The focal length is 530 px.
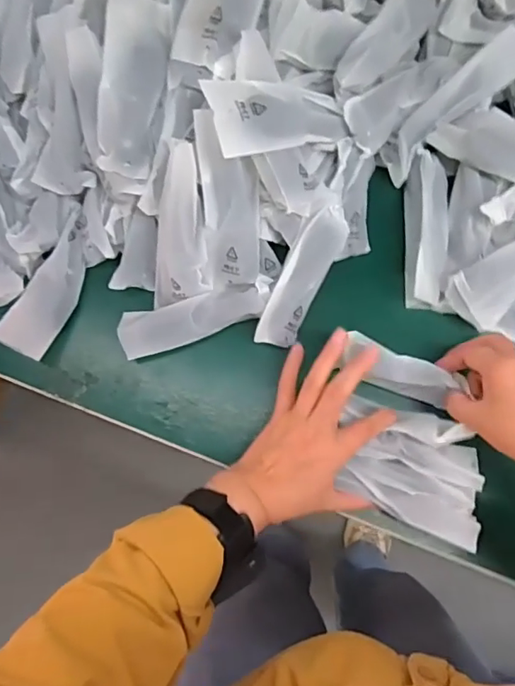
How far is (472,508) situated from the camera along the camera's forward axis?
0.45m

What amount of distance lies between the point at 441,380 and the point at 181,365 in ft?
0.79

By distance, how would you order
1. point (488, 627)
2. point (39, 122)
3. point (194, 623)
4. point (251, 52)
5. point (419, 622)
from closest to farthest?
point (194, 623) → point (251, 52) → point (39, 122) → point (419, 622) → point (488, 627)

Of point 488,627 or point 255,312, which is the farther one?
point 488,627

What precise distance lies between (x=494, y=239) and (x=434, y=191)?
7.1cm

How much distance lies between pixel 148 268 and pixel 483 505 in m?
0.40

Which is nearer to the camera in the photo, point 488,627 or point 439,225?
point 439,225

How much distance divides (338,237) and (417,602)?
0.51m

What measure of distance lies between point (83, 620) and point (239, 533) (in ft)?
0.46

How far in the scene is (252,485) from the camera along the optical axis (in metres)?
0.43

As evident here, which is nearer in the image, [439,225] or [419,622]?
[439,225]

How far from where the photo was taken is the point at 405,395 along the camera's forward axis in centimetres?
48.2

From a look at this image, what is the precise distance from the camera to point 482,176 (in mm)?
499

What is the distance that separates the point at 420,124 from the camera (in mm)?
498

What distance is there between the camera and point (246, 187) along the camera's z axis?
46.7cm

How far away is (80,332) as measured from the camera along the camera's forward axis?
0.52 m

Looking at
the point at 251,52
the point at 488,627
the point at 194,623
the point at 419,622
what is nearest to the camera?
the point at 194,623

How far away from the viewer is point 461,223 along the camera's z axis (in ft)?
1.63

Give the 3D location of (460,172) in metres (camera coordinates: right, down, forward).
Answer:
(0.192, -0.161, 0.509)

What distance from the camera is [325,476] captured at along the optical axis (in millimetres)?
439

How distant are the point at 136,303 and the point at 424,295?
27.7 cm

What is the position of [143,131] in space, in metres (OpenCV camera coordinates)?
(-0.100, -0.184, 0.466)

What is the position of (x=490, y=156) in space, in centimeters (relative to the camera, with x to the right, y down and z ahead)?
(20.7, -16.5, 47.8)
